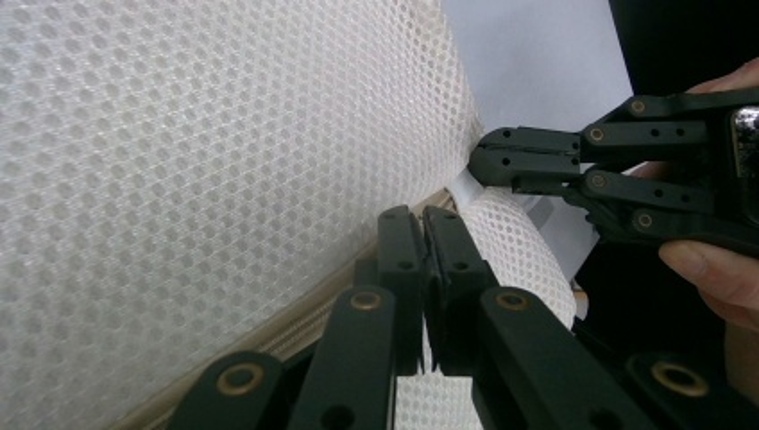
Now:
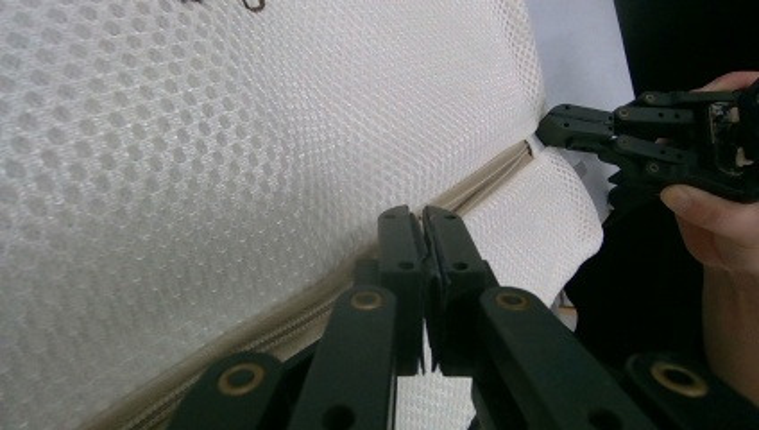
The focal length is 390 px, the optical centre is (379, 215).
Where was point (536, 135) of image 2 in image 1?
[468, 172]
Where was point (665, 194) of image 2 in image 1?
[665, 252]
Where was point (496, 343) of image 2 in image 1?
on the gripper
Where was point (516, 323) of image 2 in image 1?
on the gripper
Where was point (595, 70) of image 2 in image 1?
[569, 56]
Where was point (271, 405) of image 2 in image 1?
on the gripper
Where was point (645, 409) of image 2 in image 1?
on the gripper
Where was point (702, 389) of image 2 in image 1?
on the gripper
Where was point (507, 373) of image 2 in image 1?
on the gripper
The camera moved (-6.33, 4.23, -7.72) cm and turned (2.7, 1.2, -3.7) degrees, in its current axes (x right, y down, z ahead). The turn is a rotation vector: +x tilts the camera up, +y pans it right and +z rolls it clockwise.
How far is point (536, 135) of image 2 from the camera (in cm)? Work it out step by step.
Match in image 1: (468, 172)
Lens distortion: small
Corrected for the turn = (468, 172) rotated by (-2.7, -1.2, 3.7) degrees = (461, 196)
Shift in x = 461 − 536 = -75 px
Pixels from centre = 461 − 379 = 82 px
Depth = (focal length × move right − pixels from centre × move ahead) ÷ shift = (390 × (-6.33) − 82 × (-7.72)) ÷ (-75) = (-2468.7 − (-633.04)) ÷ (-75) = -1835.66 ÷ (-75) = 24.5 cm
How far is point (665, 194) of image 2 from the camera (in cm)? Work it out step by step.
Match in image 1: (665, 252)
Lens distortion: small
Corrected for the turn = (665, 252) rotated by (-2.7, -1.2, 3.7) degrees = (651, 288)
Shift in y = 288 − 194 = 94 px
Pixels from centre = 288 − 215 = 73 px
Depth = (focal length × move down − pixels from centre × move ahead) ÷ shift = (390 × 4.23 − 73 × (-7.72)) ÷ 94 = (1649.7 − (-563.56)) ÷ 94 = 2213.26 ÷ 94 = 23.5 cm
